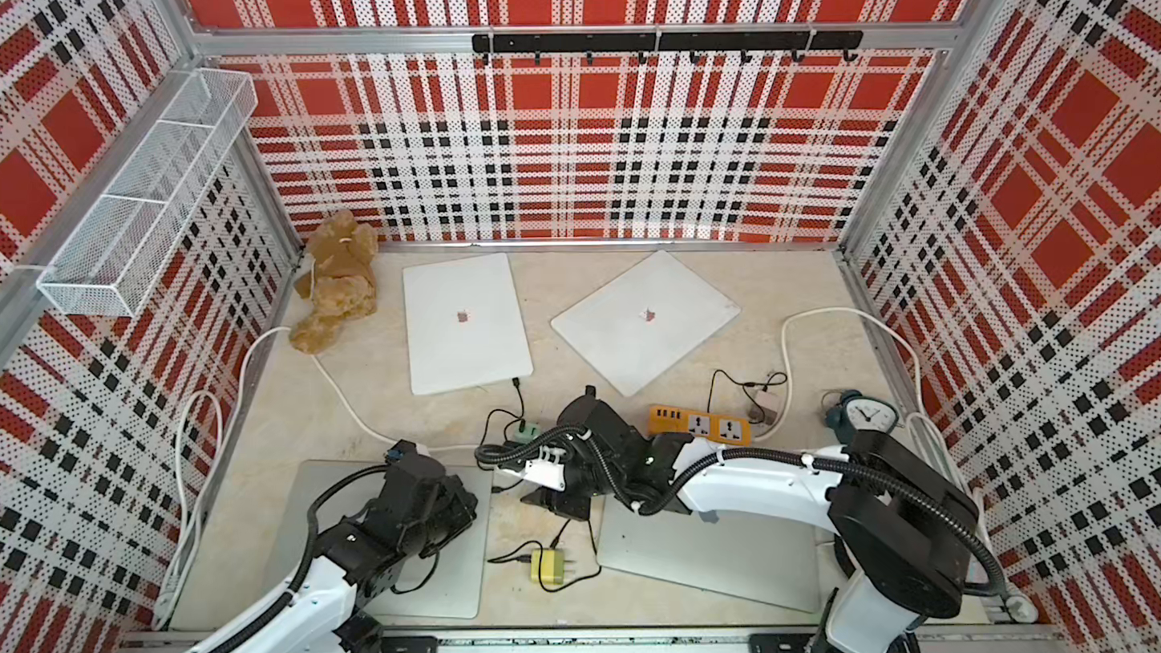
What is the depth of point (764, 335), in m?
1.09
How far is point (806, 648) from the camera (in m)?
0.76
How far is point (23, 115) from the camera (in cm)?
63.6
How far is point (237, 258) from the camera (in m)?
1.07
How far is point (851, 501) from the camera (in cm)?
46.1
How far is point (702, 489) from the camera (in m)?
0.58
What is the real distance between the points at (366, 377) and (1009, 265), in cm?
103.2
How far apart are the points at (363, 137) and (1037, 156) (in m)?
1.05
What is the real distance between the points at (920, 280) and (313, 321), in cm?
108.3
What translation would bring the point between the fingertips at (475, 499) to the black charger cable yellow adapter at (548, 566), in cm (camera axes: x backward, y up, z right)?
5.5, -7.4, 10.7
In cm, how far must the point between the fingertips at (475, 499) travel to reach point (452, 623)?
16.2
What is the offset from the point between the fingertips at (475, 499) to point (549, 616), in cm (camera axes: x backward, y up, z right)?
6.9, -13.5, 11.0
